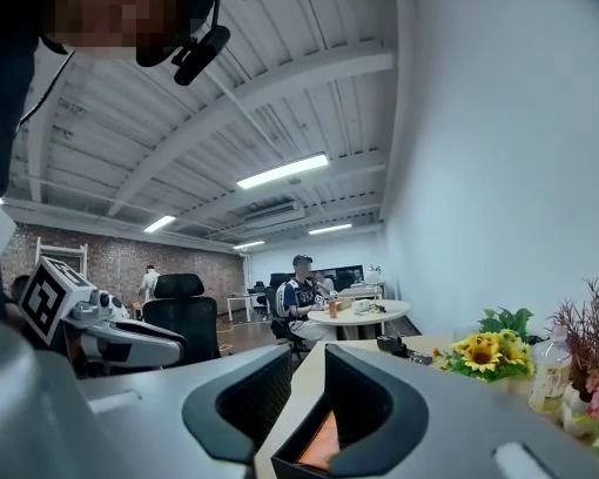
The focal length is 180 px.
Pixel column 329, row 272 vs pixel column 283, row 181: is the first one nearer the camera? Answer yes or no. No.
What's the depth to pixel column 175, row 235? Around 4.17 meters.
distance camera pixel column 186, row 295 Around 1.14 meters.
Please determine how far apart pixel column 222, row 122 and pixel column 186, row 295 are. Around 1.66 meters.
